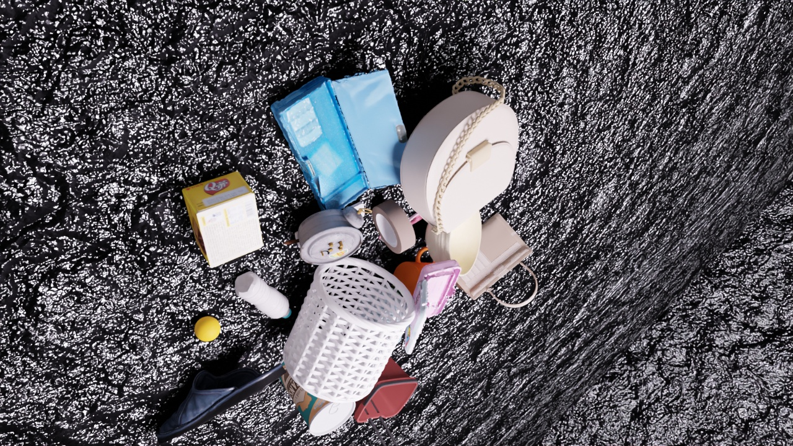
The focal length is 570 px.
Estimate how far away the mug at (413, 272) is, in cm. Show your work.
Opposite edges: (395, 276), (427, 248)
Real span ~ 9.0 cm
Apparent span = sqrt((427 - 395)**2 + (276 - 248)**2) = 43 px
Depth = focal length * real span / apparent span = 570 * 9.0 / 43 = 119.3 cm
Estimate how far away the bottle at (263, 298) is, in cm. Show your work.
Opposite edges: (236, 278), (290, 315)
Real span ~ 11.1 cm
Apparent span = sqrt((290 - 236)**2 + (315 - 278)**2) = 65 px
Depth = focal length * real span / apparent span = 570 * 11.1 / 65 = 97.3 cm
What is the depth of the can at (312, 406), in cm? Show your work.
Opposite edges: (280, 377), (354, 409)
Real span ~ 16.0 cm
Apparent span = sqrt((354 - 280)**2 + (409 - 377)**2) = 81 px
Depth = focal length * real span / apparent span = 570 * 16.0 / 81 = 112.6 cm
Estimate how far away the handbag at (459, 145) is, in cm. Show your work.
Opposite edges: (504, 92), (405, 198)
Real span ~ 23.5 cm
Apparent span = sqrt((504 - 405)**2 + (198 - 92)**2) = 145 px
Depth = focal length * real span / apparent span = 570 * 23.5 / 145 = 92.4 cm
